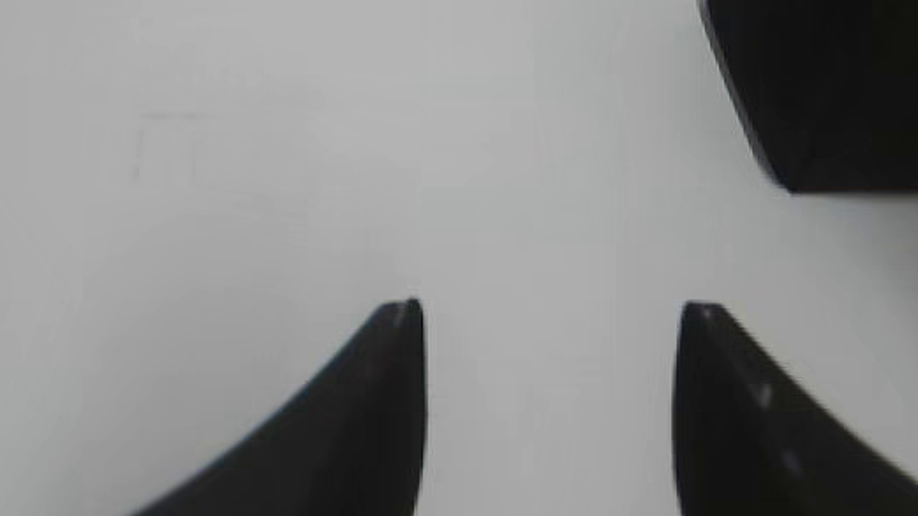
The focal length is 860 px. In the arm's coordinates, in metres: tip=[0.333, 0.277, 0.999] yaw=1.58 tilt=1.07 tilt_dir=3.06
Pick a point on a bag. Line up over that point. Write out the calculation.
Bag: pixel (887, 0)
Spot straight below the gripper: below the image
Error right in the image ≈ 0.149 m
Error up in the image ≈ 0.209 m
Image right, in the arm's axes = (cos(yaw), sin(yaw)) = (cos(1.58), sin(1.58)) = (-0.009, 1.000)
Image up, in the arm's axes = (-sin(yaw), cos(yaw)) = (-1.000, -0.009)
Move = error right · image right + error up · image up = 0.149 · (-0.009, 1.000) + 0.209 · (-1.000, -0.009) = (-0.210, 0.147) m
New position = tip + move = (0.333, 0.277) + (-0.210, 0.147) = (0.123, 0.424) m
Length of the move = √((-0.210)² + 0.147²) = 0.256 m
Lined up before the move (within 0.02 m)? 0.256 ≥ 0.02, so no
